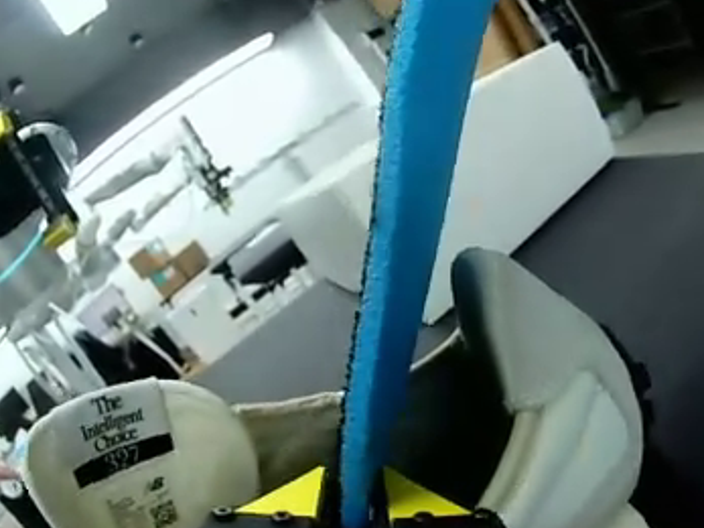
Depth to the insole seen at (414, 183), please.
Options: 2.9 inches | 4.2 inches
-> 2.9 inches
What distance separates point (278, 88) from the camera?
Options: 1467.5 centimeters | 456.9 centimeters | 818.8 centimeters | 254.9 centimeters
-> 456.9 centimeters
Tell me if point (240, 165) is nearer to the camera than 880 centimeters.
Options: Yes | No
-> Yes
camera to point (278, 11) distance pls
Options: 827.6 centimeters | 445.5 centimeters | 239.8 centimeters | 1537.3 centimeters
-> 445.5 centimeters
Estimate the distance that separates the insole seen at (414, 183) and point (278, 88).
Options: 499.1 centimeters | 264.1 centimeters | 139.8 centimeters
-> 499.1 centimeters
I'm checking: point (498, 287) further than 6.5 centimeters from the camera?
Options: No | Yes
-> Yes
